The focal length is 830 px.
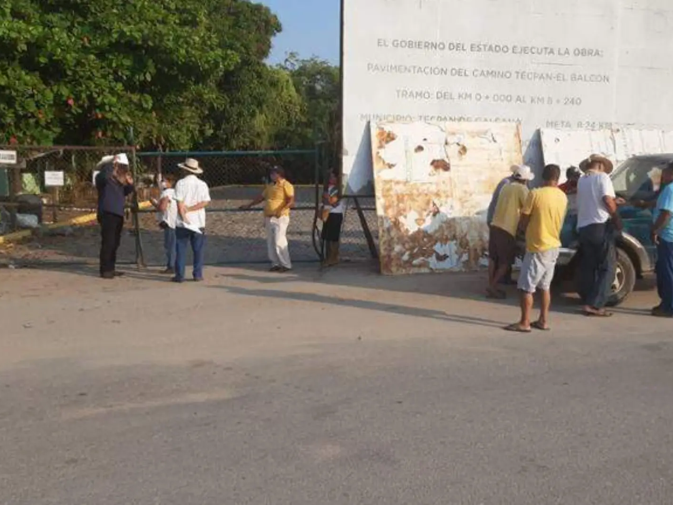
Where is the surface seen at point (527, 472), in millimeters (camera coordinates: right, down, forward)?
(1081, 1244, 4665)

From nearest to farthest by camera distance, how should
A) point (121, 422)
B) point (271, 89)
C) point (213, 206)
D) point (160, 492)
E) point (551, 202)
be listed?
1. point (160, 492)
2. point (121, 422)
3. point (551, 202)
4. point (213, 206)
5. point (271, 89)

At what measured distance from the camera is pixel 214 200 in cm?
2665

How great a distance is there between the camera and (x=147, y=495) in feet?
14.5

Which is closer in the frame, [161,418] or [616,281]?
[161,418]

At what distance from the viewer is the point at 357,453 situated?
497 centimetres

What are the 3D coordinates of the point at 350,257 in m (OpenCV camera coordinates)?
(0.23, 0.08, 13.56)

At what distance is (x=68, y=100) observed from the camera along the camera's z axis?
16754 mm

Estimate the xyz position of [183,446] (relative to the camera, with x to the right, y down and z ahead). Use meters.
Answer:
(-0.93, 1.18, 5.13)

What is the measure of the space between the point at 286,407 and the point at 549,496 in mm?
2136

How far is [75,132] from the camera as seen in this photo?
19.0m

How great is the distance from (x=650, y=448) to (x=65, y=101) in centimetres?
1450

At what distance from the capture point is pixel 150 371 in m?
6.92

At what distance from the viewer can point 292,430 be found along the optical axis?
5.39 meters

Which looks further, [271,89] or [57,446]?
[271,89]

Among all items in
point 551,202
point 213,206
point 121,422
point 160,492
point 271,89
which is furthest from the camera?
point 271,89

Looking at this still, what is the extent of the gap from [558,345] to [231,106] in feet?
95.6

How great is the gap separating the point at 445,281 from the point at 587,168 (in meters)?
3.00

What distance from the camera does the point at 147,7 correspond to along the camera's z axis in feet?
61.0

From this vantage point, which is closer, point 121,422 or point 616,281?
point 121,422

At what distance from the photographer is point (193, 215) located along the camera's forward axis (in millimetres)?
11125

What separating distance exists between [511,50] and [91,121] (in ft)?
32.4

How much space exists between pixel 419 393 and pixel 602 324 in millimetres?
3283
